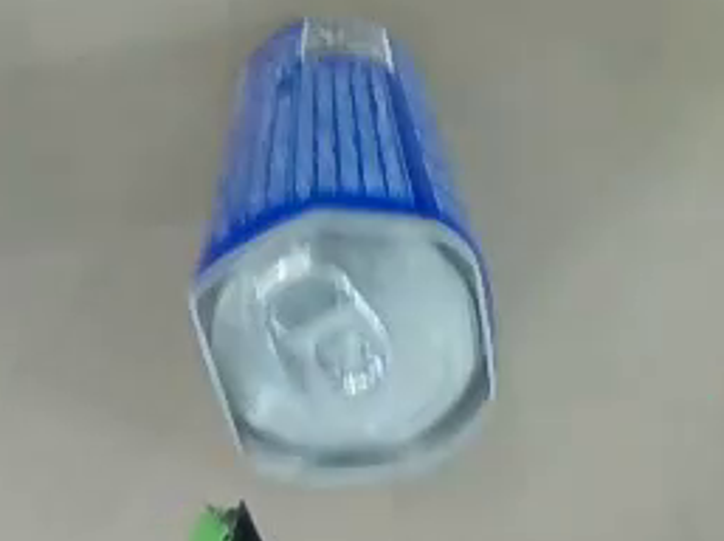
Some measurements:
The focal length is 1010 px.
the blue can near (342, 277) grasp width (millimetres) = 47
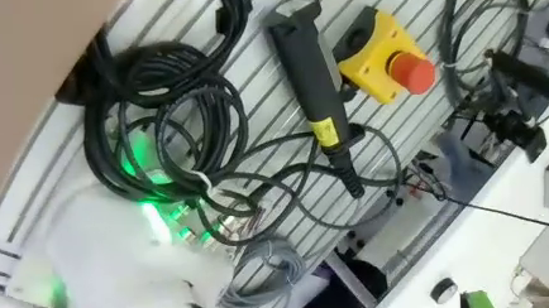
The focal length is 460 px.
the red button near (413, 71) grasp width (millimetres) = 48
